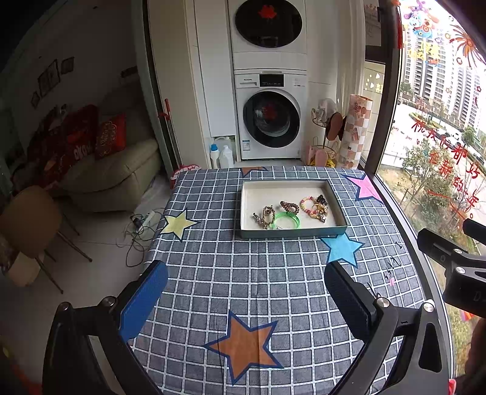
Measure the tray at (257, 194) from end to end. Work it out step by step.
Actual size: about 30.7 cm
Edges: (240, 209), (341, 208)
Size in pixels = sqrt((341 - 240)^2 + (209 - 208)^2) = 101 px
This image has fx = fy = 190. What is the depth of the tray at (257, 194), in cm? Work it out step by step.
Distance from the camera = focal length * actual size / size in pixels = 190 * 30.7 / 101 = 57.8 cm
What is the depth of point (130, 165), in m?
1.055
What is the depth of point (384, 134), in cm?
102.4
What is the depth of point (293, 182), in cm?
61.5
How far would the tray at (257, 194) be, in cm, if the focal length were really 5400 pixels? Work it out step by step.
Distance from the camera = focal length * actual size / size in pixels = 5400 * 30.7 / 101 = 1641.4 cm
